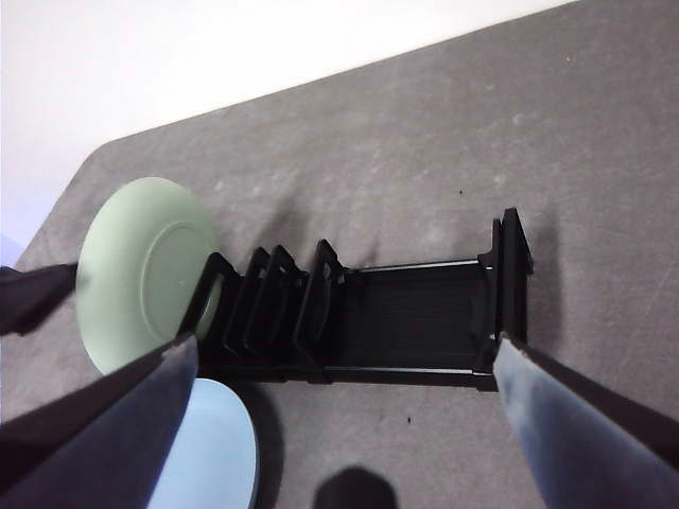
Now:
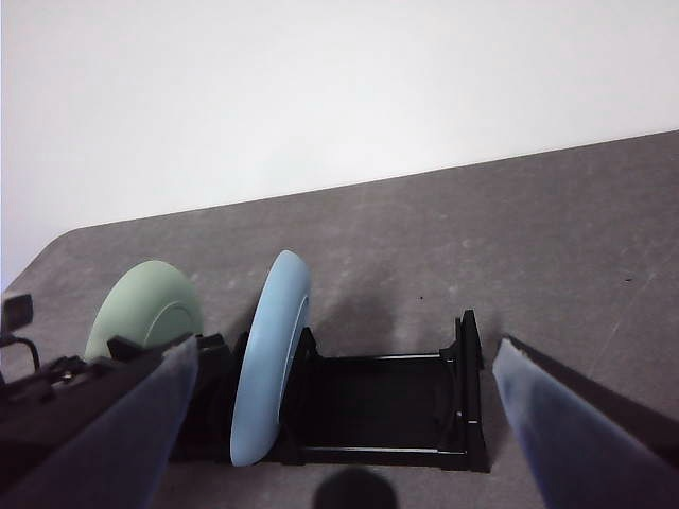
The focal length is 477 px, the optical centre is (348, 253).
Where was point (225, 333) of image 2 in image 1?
[250, 246]
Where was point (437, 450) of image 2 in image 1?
[472, 371]
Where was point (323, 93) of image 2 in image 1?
out of view
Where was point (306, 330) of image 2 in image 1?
[323, 244]
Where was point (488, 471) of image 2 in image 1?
hidden
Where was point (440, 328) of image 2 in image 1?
[482, 227]
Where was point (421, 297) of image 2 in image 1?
[461, 191]
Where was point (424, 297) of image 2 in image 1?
[465, 191]
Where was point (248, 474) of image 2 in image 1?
[278, 391]
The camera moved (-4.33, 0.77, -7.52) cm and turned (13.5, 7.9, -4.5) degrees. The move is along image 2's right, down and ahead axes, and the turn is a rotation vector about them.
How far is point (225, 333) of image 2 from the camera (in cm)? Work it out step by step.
Match in image 1: (250, 246)
Lens distortion: small
Corrected for the turn = (250, 246) rotated by (-13.5, -7.9, 4.5) degrees = (172, 351)
Parallax in x = 172 - 225 = -53 px
Pixels from centre = 172 - 348 = -176 px
Depth = (focal length * move right - pixels from centre * move ahead) / parallax = (477 * (-4.33) - (-176) * (-7.52)) / (-53) = (-2065.41 - 1323.52) / (-53) = -3388.93 / (-53) = 63.9 cm
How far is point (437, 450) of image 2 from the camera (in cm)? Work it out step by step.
Match in image 1: (472, 371)
Lens distortion: small
Corrected for the turn = (472, 371) rotated by (-13.5, -7.9, 4.5) degrees = (397, 503)
Parallax in y = 503 - 450 = 53 px
Pixels from centre = 503 - 253 = 250 px
Depth = (focal length * move down - pixels from centre * move ahead) / parallax = (477 * 0.77 - 250 * (-7.52)) / 53 = (367.29 - (-1880)) / 53 = 2247.29 / 53 = 42.4 cm
